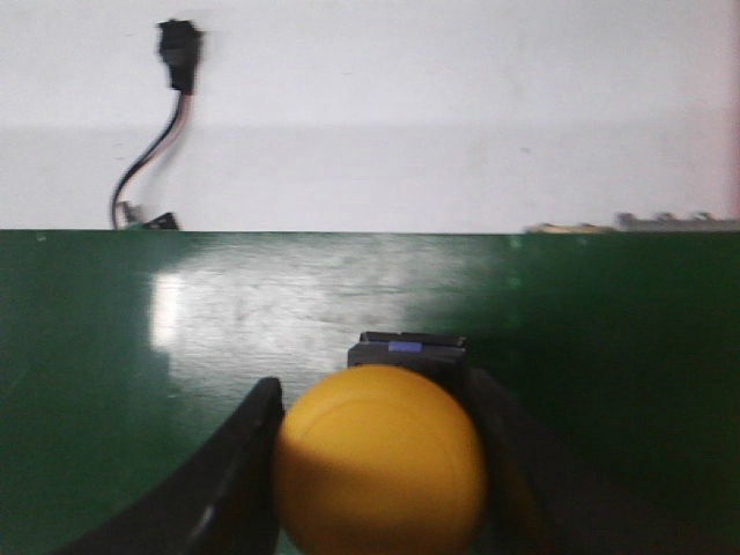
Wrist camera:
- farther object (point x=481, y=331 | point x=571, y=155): point x=571, y=155
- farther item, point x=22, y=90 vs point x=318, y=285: point x=22, y=90
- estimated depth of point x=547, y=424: 9 inches
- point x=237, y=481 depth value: 3 inches
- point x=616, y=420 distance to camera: 8 inches
